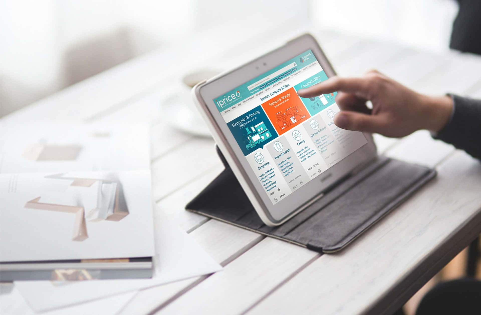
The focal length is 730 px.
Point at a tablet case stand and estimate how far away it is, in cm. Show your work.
Pixel: (322, 213)
Opposite edges: (187, 209), (434, 177)
Apparent span = √((434 - 187)² + (209 - 177)²) = 249 px
Actual span ≈ 27.3 cm
Distance from the camera = focal length × actual span / apparent span = 730 × 27.3 / 249 = 80.0 cm
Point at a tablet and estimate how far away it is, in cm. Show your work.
Pixel: (282, 129)
Opposite edges: (250, 63), (313, 201)
Apparent span = √((313 - 250)² + (201 - 63)²) = 152 px
Actual span ≈ 16.4 cm
Distance from the camera = focal length × actual span / apparent span = 730 × 16.4 / 152 = 78.8 cm
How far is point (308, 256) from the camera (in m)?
0.73
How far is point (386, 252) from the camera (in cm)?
73.1
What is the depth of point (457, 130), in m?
0.84
